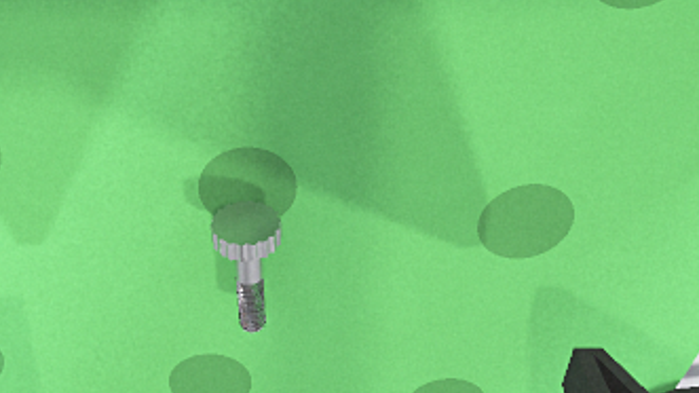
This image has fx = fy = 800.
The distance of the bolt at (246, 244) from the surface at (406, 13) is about four centimetres.
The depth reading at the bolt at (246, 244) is ten centimetres.
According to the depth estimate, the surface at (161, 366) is thirteen centimetres from the camera.
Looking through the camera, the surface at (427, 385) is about fourteen centimetres away.
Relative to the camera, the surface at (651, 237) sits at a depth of twelve centimetres.
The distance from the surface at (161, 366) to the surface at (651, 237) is eight centimetres.
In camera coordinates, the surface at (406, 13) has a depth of ten centimetres.
